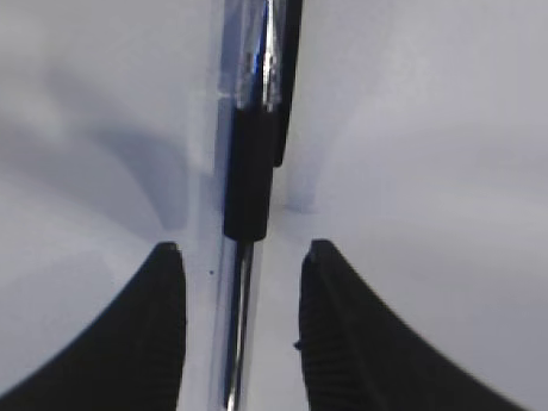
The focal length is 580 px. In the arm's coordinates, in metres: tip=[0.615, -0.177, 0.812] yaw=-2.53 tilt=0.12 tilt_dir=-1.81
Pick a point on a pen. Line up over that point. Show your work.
Pen: at (256, 147)
Going straight down, the gripper lands at: (235, 231)
Offset right in the image ≈ 0.005 m
Offset up in the image ≈ 0.020 m
Image right, in the arm's axes = (cos(yaw), sin(yaw)) = (cos(-2.53), sin(-2.53)) = (-0.819, -0.574)
Image up, in the arm's axes = (-sin(yaw), cos(yaw)) = (0.574, -0.819)
Move = offset right × image right + offset up × image up = 0.005 × (-0.819, -0.574) + 0.020 × (0.574, -0.819) = (0.007, -0.019) m
Goal = tip + move = (0.615, -0.177) + (0.007, -0.019) = (0.622, -0.196) m
Distance to move = √(0.007² + (-0.019)²) = 0.02025 m
Lined up before the move (within 0.02 m)? 0.02025 ≥ 0.02, so no
